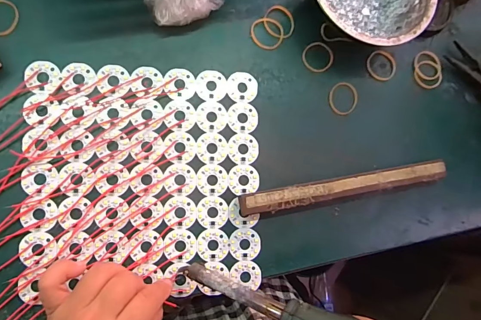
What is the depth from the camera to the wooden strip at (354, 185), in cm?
33.6
